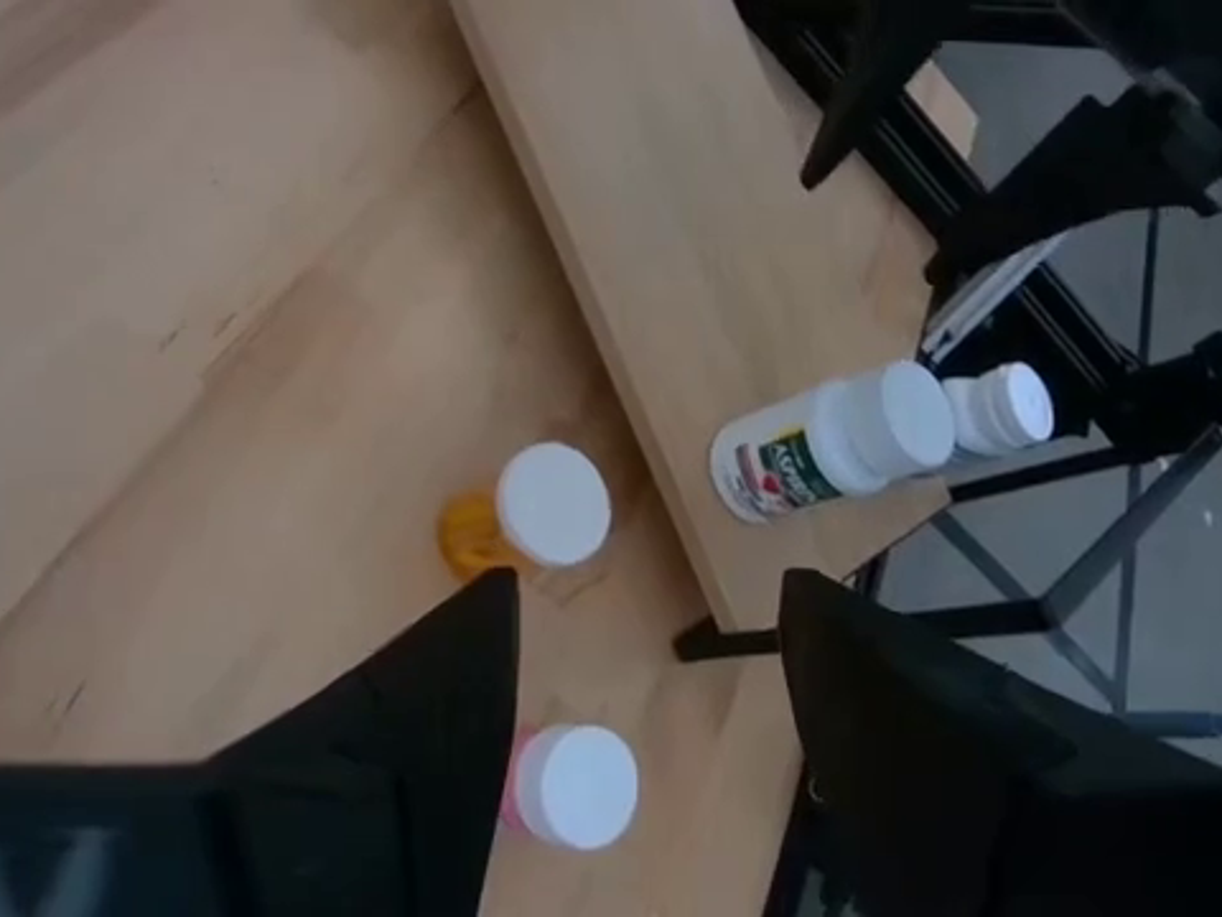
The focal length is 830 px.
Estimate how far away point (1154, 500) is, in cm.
31.7
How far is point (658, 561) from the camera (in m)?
0.406
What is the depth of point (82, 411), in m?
0.282
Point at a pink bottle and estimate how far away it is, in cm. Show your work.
Location: (576, 783)
Edge pixels: (571, 724), (571, 849)
Span in the image = 849 − 724 = 125 px
Real span ≈ 3.8 cm
Distance from the camera = focal length × real span / span in the image = 830 × 3.8 / 125 = 25.2 cm
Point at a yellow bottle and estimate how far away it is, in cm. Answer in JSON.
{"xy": [553, 500], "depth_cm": 30.1}
